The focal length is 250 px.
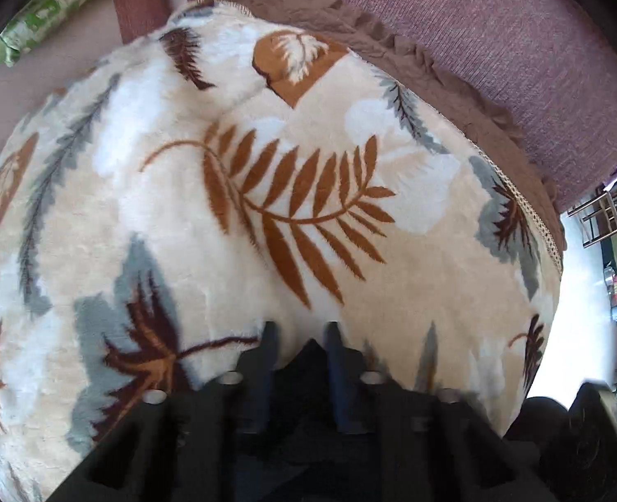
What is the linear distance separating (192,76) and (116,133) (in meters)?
0.095

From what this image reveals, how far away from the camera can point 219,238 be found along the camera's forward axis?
10.9 cm

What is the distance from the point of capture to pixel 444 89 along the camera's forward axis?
0.242 meters

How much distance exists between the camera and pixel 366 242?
15.2cm

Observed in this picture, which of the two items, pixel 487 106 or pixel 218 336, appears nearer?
pixel 218 336

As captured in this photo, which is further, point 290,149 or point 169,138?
point 290,149

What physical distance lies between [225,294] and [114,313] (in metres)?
0.073

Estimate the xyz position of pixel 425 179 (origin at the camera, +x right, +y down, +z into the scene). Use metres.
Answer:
(0.094, -0.058, 0.181)

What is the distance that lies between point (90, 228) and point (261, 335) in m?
0.130

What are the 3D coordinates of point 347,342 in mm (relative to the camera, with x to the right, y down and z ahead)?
(21, 48, 128)

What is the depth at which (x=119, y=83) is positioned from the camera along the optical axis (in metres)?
0.151

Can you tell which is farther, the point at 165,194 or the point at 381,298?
the point at 381,298

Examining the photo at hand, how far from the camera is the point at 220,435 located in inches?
1.90

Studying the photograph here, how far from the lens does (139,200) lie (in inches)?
4.36

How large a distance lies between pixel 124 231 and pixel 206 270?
0.062 meters

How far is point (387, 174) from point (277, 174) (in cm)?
8.2

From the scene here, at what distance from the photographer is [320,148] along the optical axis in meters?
0.173

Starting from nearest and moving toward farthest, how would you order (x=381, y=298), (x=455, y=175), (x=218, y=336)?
(x=218, y=336) < (x=381, y=298) < (x=455, y=175)

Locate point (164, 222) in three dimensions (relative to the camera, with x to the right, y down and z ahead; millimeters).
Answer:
(-70, -14, 108)

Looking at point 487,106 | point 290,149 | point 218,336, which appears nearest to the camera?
point 218,336

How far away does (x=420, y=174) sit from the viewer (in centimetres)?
18.2

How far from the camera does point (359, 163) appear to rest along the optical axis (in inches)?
6.87

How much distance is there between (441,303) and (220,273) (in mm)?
134
